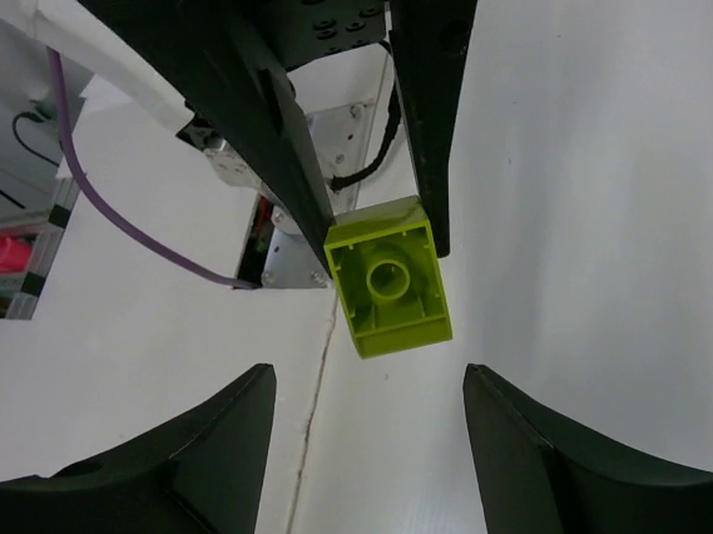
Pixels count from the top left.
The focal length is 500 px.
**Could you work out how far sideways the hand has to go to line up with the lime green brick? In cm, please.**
right by 0.4 centimeters

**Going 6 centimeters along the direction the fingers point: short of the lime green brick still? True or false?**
false

